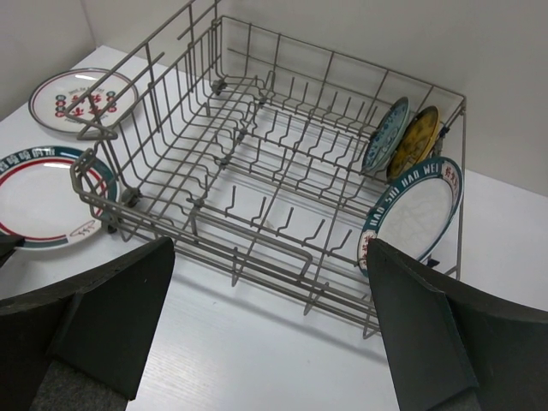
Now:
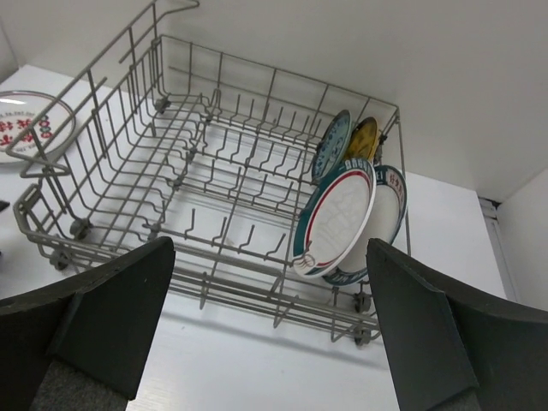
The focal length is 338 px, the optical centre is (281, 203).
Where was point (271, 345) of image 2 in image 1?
[299, 332]
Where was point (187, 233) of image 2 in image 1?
[227, 211]
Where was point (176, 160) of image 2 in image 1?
[226, 140]
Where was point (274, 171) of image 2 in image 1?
[322, 158]
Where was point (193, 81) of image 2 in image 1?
[249, 64]
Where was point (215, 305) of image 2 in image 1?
[248, 284]
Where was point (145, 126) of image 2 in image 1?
[200, 105]
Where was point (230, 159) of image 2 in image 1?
[279, 143]
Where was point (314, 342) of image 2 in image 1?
[344, 335]
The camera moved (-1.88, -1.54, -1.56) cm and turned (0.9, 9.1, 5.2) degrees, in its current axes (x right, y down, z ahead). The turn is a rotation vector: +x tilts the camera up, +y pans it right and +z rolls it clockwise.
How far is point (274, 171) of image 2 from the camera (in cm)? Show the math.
In image 1: (322, 158)
Lens distortion: small
With the camera's turn undone = (322, 158) rotated by (-0.9, -9.1, -5.2) degrees = (264, 163)
Shift in x = 264 - 274 = -10 px
Pixels from centre = 264 - 281 = -17 px
Depth = (focal length · move right - pixels from centre · move ahead) / shift = (338 · (-1.88) - (-17) · (-1.56)) / (-10) = (-635.44 - 26.52) / (-10) = -661.96 / (-10) = 66.2 cm
